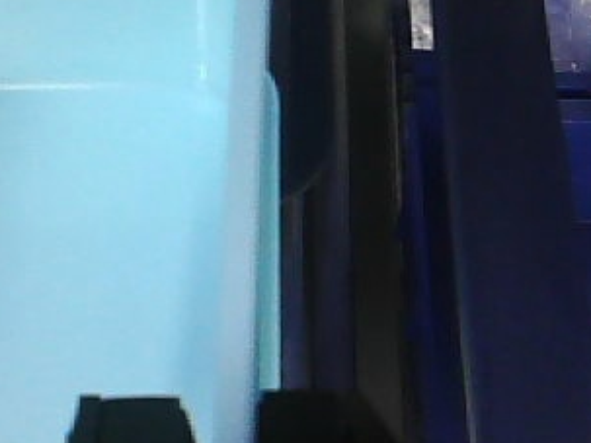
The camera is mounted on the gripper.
The distance from the camera to the spot at pixel (256, 362) is 11 centimeters.
Seen from the camera, the spot at pixel (574, 321) lies at a depth of 29 centimeters.
The depth of the spot at pixel (61, 16) is 23 centimeters.
Between the spot at pixel (184, 365) and the spot at pixel (235, 106), the lens is nearest to the spot at pixel (235, 106).
